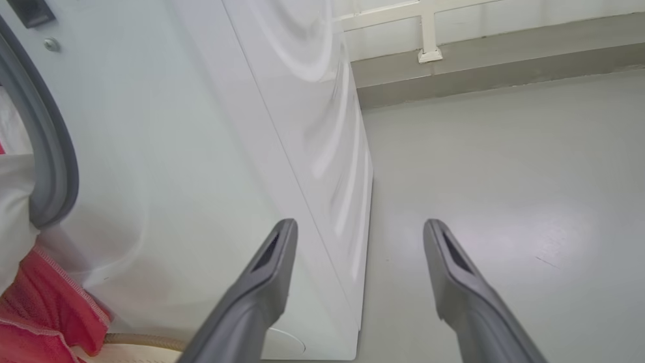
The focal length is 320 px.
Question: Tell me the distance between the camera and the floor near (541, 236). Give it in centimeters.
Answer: It's about 52.3 centimeters away.

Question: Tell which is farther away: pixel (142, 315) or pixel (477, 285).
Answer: Pixel (142, 315) lies farther out.

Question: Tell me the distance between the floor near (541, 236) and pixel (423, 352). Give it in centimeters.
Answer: That's roughly 29.7 centimeters.

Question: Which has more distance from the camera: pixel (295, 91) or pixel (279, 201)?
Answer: Pixel (295, 91).

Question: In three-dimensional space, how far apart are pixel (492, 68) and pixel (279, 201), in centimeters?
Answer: Somewhere around 96.0 centimeters.

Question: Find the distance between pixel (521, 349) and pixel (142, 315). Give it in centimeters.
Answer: Estimated: 46.6 centimeters.

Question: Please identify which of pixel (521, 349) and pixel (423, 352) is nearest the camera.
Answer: Pixel (521, 349) is the nearer one.

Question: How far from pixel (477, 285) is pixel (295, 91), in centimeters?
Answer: Close to 28.3 centimeters.

